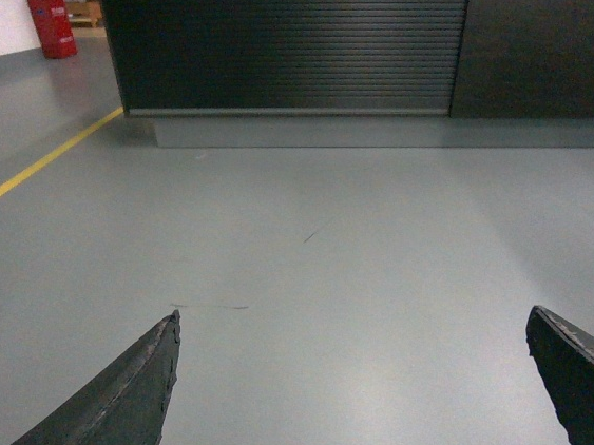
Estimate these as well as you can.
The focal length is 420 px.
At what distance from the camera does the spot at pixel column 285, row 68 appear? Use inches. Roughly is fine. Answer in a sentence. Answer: From the viewpoint of this photo, the spot at pixel column 285, row 68 is 64 in away.
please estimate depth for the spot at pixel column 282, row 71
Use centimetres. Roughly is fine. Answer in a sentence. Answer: The depth of the spot at pixel column 282, row 71 is 165 cm.
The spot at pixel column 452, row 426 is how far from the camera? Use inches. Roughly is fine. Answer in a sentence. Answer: The z-distance from the camera to the spot at pixel column 452, row 426 is 28 in.
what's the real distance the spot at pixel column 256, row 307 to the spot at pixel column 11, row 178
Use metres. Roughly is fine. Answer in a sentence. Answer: Taking depth into account, the spot at pixel column 256, row 307 and the spot at pixel column 11, row 178 are 1.25 m apart.
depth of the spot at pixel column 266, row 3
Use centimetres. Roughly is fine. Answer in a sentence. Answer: The estimated depth of the spot at pixel column 266, row 3 from the camera is 153 cm.
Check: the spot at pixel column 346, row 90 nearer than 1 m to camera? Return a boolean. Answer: False
